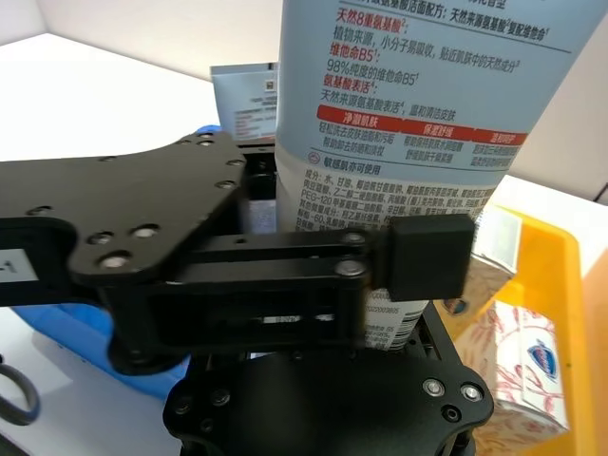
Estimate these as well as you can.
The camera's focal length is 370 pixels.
Q1. Estimate depth: the pouch at <418, 104>. In cm, please.
A1. It's about 8.3 cm away.

Q2. What's the distance to the point at <389, 401> from the camera position, in cm?
A2. The point at <389, 401> sits about 10.4 cm away.

Q3. Estimate depth: the point at <77, 361>. In cm, please.
A3. Looks like 27.1 cm.

Q4. From the pouch at <418, 104>, how far is the point at <389, 401>, in cm?
A4. roughly 7.9 cm

Q5. Who's closer to the camera, the point at <330, 34> or the point at <443, 387>?
A5. The point at <330, 34> sits closer.

Q6. Give me the range from the camera to the point at <583, 121>. In cm, please.
A6. The point at <583, 121> sits about 39.8 cm away.

Q7. Which one's further back, the point at <448, 424> or the point at <66, 364>?
A7. The more distant is the point at <66, 364>.

